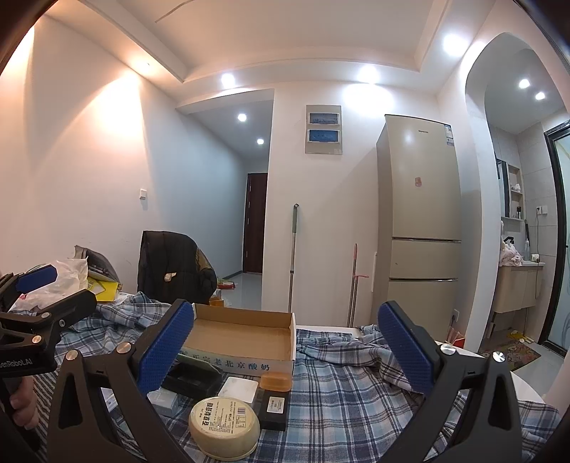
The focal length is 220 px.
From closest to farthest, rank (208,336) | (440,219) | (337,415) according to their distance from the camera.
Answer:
(337,415) → (208,336) → (440,219)

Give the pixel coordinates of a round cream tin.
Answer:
(224, 429)

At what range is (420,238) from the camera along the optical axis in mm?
1142

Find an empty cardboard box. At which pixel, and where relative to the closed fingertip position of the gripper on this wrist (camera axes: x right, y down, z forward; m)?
[242, 335], offset (-0.088, 0.170, 0.296)

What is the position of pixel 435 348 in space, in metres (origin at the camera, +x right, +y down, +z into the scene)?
(0.059, 0.043, 0.062)

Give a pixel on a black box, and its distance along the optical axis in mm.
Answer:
(273, 410), 202 mm

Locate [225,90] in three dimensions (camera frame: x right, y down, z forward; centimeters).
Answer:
(-63.6, -160.1, 193.3)

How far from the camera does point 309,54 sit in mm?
1434

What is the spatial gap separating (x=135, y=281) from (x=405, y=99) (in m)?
3.199

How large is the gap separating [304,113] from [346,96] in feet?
1.489

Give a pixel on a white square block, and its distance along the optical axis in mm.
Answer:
[238,389], 234 mm

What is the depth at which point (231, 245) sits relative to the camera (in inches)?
161.81

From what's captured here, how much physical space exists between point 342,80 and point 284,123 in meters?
0.760

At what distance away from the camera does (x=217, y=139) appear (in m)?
3.221

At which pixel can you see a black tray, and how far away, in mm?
[194,378], 242 mm

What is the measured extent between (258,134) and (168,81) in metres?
1.728

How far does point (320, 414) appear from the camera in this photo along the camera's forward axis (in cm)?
20.9

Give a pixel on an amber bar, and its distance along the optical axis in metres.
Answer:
(275,382), 0.238 metres

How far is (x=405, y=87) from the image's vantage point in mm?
1552

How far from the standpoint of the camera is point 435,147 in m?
1.088

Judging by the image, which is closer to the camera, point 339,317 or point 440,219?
point 440,219

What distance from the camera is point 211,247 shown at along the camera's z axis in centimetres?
337.7

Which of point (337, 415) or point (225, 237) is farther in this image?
point (225, 237)
